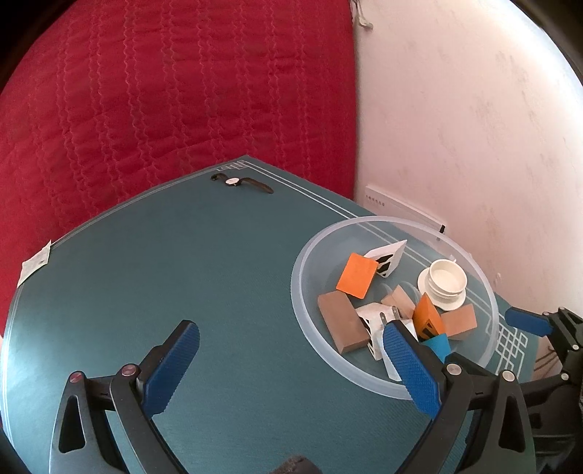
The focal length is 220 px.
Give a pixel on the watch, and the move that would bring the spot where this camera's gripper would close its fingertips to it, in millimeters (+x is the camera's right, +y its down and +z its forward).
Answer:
[241,181], offset (-106, -188, 312)

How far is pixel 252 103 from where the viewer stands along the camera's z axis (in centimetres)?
53.5

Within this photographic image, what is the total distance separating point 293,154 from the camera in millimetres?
707

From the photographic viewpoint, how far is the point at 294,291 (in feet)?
0.638

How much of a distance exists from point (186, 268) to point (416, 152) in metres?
0.819

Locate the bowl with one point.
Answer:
[488, 292]

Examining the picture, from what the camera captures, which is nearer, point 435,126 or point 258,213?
point 258,213

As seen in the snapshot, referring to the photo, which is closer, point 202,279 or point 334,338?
point 334,338

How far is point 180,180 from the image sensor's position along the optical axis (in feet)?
1.672

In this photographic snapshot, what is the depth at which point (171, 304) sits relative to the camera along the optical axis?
22.3cm

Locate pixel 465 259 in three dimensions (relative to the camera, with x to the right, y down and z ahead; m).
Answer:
(0.216, 0.005, 0.217)

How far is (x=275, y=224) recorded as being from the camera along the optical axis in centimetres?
33.6

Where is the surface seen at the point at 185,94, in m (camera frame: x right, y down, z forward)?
(-0.274, -0.413, 0.420)

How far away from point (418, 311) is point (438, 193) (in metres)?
0.706

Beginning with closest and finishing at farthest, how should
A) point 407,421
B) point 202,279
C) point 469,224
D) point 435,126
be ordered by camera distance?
1. point 407,421
2. point 202,279
3. point 435,126
4. point 469,224

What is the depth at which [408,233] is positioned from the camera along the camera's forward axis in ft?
0.893

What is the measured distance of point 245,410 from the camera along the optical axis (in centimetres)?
14.3

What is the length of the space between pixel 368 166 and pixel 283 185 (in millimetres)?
628

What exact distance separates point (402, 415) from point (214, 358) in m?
0.169
